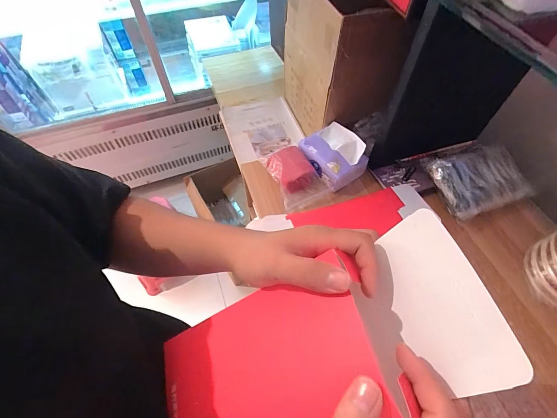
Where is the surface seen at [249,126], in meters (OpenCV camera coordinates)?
(-0.083, -0.243, 0.856)

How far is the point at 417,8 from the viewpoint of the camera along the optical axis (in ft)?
1.475

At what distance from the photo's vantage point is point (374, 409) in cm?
14.5

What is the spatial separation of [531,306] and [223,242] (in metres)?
0.578

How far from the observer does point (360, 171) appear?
657 mm

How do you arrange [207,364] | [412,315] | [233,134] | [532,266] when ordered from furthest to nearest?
[233,134]
[532,266]
[207,364]
[412,315]

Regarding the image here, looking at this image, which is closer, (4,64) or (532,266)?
(532,266)

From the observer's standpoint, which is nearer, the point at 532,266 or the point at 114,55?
the point at 532,266

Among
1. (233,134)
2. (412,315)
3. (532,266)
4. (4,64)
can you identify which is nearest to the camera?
(412,315)

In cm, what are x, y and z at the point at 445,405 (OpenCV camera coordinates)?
(9.3, 10.9, 16.0)

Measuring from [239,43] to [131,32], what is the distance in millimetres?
443

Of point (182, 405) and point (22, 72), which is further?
point (22, 72)

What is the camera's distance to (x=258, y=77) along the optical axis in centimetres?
101.2

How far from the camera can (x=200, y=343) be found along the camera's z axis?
0.248 metres

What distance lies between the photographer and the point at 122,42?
49.67 inches

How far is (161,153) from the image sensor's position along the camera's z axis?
1378mm

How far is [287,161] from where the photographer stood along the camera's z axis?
0.646 metres

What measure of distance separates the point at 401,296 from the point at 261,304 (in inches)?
4.26

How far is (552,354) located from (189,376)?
1.934 ft

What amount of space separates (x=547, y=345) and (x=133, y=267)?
65.9 centimetres

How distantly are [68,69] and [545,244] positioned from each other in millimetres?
1454

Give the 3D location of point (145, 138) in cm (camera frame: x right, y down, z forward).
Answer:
(-57.6, -30.5, 128.4)

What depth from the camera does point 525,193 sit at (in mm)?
604
